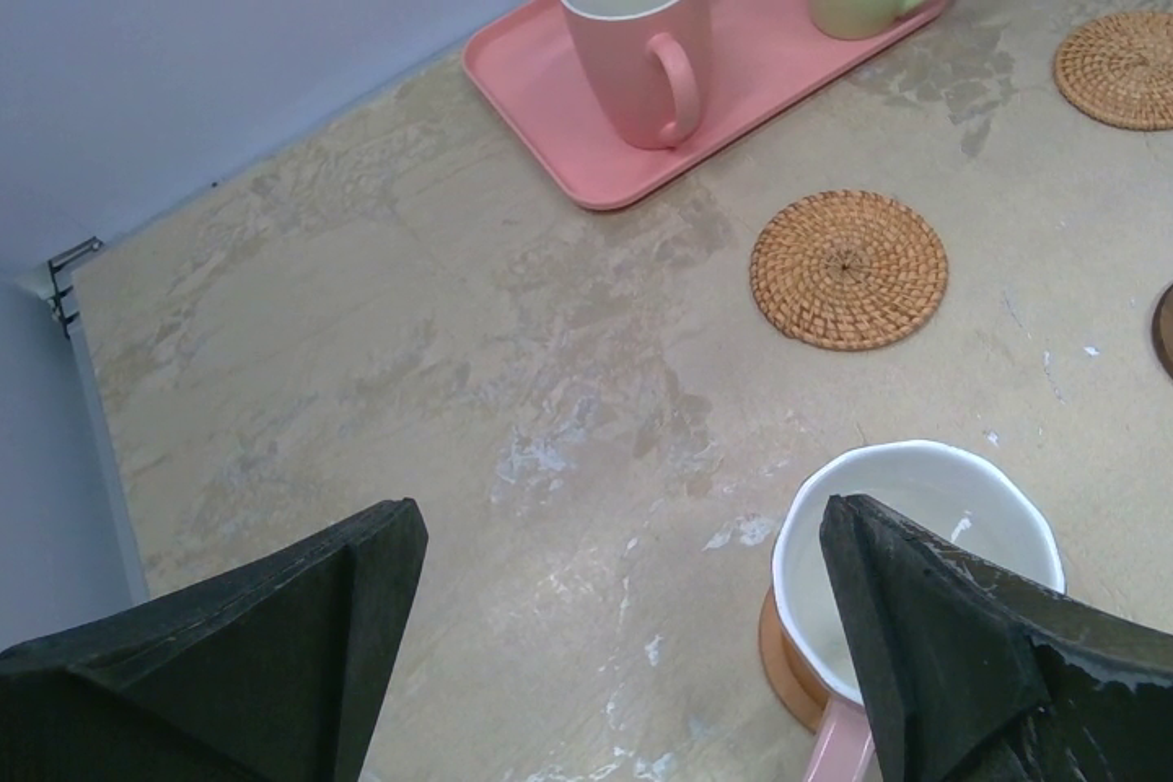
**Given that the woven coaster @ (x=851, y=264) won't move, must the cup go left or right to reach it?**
Right.

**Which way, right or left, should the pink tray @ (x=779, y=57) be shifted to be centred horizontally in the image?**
Left.

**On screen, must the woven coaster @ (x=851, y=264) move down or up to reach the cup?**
Up.

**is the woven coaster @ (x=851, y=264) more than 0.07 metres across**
Yes.

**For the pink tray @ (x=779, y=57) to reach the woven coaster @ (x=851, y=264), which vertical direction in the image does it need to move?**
Down.

